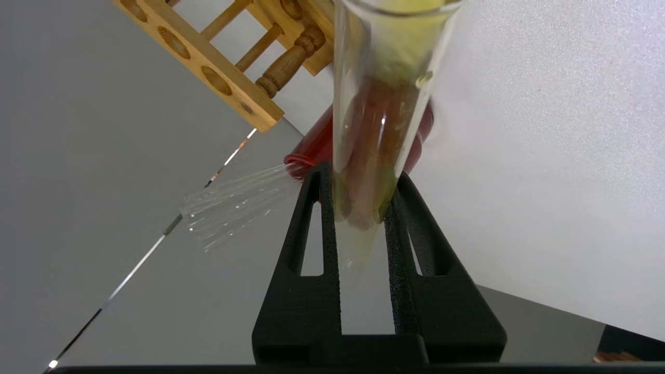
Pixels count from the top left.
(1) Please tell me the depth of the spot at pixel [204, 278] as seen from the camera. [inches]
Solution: 15.3 inches
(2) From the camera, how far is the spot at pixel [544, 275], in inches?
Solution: 13.8 inches
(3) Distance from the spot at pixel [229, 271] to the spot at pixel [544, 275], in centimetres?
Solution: 35.0 centimetres
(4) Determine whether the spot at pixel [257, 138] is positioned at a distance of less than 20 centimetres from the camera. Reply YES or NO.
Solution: NO
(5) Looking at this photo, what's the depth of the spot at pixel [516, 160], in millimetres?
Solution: 234 millimetres
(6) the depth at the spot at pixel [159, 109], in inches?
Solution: 14.5 inches
